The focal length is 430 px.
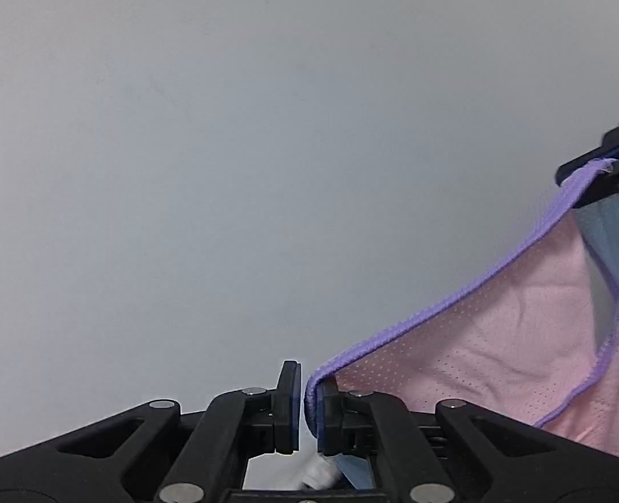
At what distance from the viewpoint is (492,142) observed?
3.517 feet

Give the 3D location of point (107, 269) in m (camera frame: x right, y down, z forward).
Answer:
(-0.384, 0.032, 0.749)

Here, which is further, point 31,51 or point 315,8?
point 315,8

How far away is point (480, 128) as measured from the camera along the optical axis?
106.2 centimetres

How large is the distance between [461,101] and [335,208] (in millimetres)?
487

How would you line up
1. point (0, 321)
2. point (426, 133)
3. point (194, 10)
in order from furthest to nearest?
point (426, 133) > point (194, 10) > point (0, 321)

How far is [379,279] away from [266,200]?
0.300 m

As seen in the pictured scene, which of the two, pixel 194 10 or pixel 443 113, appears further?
pixel 443 113

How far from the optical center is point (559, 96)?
3.541 feet

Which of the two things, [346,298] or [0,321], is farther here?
[346,298]

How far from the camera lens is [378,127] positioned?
0.965m

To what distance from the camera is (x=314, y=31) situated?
3.037 ft

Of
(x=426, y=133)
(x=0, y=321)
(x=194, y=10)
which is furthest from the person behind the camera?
(x=426, y=133)

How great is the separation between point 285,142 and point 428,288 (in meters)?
0.464

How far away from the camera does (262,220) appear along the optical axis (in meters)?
0.862

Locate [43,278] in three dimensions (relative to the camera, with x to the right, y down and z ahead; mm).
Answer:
(-509, 49, 702)

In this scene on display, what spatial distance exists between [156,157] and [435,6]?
2.846 feet

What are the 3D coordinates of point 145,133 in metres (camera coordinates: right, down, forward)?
(-0.330, -0.241, 0.797)

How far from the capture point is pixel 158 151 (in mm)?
804

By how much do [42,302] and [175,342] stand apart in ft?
0.909

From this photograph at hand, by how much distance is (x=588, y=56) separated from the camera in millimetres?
1051

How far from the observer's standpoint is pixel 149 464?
0.070m

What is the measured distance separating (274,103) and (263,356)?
1.749ft
